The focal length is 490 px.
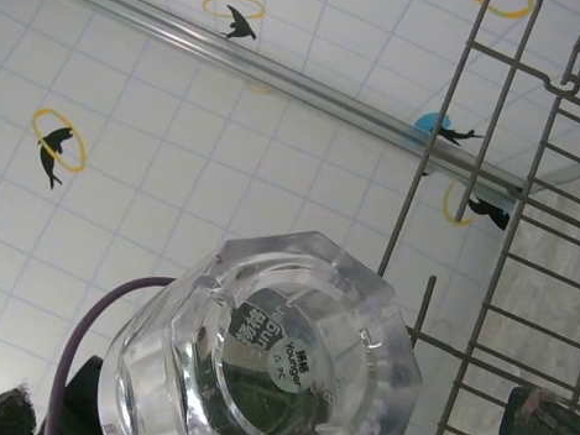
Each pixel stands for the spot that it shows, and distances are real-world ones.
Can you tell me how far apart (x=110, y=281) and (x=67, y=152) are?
0.21 meters

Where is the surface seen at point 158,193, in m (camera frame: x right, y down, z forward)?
(-0.200, -0.037, 0.730)

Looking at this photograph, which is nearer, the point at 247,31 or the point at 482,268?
the point at 247,31

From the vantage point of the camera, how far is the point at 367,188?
0.77 m

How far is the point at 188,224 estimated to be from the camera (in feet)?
2.40

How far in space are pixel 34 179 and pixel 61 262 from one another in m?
0.13

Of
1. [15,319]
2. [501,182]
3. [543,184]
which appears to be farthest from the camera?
[501,182]

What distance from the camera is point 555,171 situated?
688mm

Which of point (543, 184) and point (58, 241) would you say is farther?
point (58, 241)

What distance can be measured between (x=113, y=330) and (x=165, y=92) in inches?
14.67

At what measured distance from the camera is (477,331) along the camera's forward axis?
1.101 ft

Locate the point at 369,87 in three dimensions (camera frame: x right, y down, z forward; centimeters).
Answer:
(11.2, -18.6, 71.0)

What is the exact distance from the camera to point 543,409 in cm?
8.2

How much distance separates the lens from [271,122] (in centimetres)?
76.6

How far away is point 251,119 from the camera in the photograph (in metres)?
0.76

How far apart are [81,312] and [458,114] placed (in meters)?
0.61

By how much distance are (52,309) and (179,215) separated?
9.23 inches

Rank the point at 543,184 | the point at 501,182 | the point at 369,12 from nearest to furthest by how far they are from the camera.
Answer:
the point at 543,184
the point at 369,12
the point at 501,182

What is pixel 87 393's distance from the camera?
27.8 cm

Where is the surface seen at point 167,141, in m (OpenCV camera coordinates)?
(-0.189, -0.117, 0.742)

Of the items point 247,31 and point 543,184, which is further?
point 247,31

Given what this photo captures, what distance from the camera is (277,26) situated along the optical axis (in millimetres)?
660

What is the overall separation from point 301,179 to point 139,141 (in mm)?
257
